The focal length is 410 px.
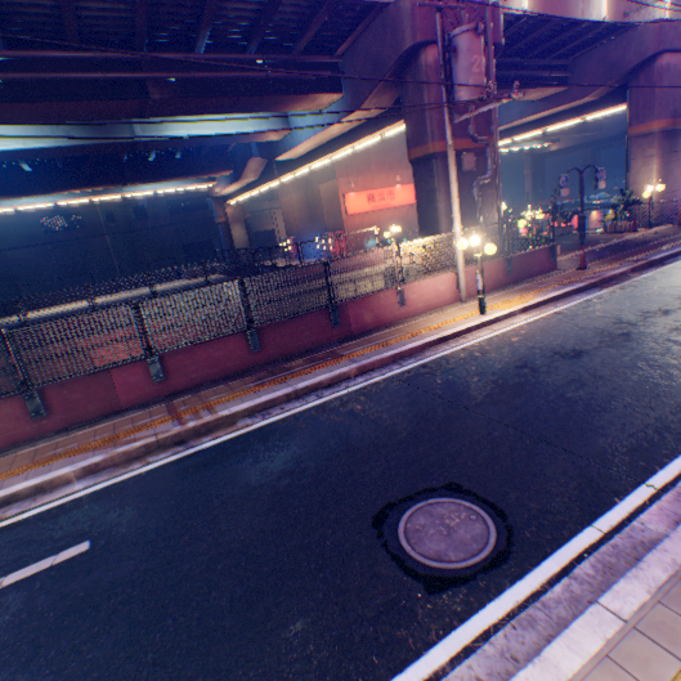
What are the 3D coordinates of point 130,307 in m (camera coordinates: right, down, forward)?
(-4.42, -0.71, 8.63)

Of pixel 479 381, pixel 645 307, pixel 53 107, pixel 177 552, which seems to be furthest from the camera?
pixel 53 107

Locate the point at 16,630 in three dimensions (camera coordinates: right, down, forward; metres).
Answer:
(-3.35, 2.99, 4.26)

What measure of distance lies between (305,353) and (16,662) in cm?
772

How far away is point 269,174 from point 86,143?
520 inches

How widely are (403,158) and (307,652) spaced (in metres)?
34.8

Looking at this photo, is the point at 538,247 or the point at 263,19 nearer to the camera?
the point at 263,19

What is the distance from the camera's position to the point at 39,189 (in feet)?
82.4

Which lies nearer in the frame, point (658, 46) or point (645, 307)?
point (645, 307)

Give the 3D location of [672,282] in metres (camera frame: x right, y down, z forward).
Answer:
(9.87, -1.73, 12.29)

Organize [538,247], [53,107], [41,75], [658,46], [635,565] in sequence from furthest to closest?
[658,46] > [538,247] > [53,107] > [41,75] > [635,565]

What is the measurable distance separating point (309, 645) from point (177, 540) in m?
2.37

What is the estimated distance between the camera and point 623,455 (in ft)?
17.4

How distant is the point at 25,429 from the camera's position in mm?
8254

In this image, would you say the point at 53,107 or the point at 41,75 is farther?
the point at 53,107

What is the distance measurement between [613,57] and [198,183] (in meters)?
29.0

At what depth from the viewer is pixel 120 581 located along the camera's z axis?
4661 mm

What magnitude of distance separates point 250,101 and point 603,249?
50.0ft

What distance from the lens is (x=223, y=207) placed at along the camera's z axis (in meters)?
40.1

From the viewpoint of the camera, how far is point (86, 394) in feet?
28.5

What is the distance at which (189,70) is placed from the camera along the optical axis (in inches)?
530

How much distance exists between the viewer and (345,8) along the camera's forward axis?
514 inches

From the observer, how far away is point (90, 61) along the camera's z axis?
12.2 meters
